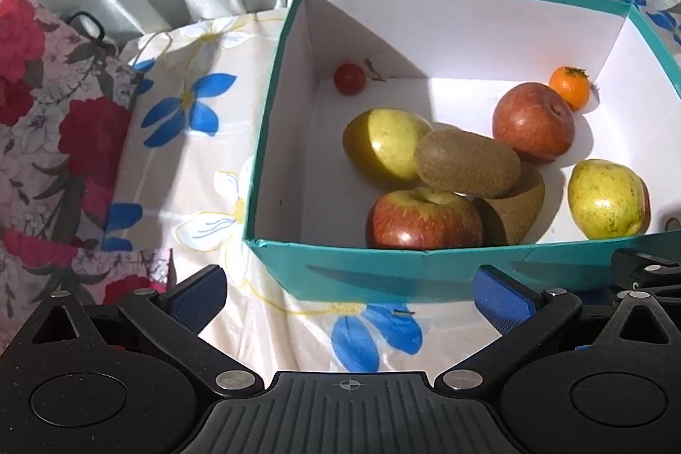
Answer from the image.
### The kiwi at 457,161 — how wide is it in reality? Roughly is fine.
I'd say 4 centimetres.

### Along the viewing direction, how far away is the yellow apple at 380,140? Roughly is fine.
That's 25 centimetres.

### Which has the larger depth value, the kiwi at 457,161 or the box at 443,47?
Looks like the box.

